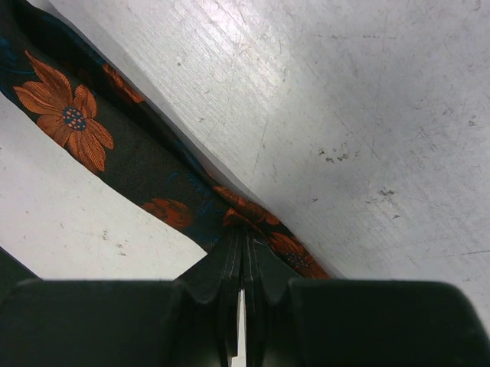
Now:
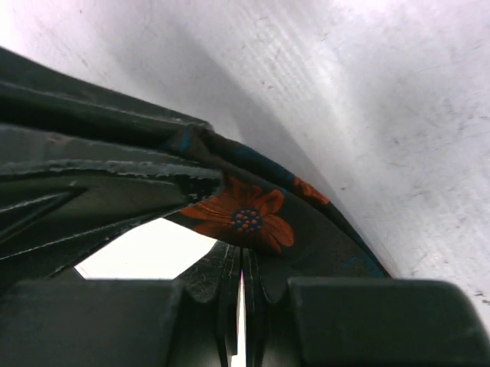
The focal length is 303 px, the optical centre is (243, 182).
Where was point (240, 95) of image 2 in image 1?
out of view
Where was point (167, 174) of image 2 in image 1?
moved
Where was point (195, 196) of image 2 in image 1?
moved
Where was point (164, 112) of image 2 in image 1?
moved
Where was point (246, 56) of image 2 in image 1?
out of view
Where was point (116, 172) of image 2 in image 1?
moved
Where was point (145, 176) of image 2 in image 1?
moved
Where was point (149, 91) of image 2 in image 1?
out of view
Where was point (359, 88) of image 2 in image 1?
out of view
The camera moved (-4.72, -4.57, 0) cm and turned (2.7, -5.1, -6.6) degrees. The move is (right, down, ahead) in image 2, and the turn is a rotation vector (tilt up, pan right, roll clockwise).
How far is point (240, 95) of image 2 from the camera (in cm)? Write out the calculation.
In image 1: out of view, so can't triangulate
Depth by eye: about 11.9 cm
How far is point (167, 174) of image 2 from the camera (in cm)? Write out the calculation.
In image 1: it moved, so can't triangulate
Depth by eye: about 7.1 cm
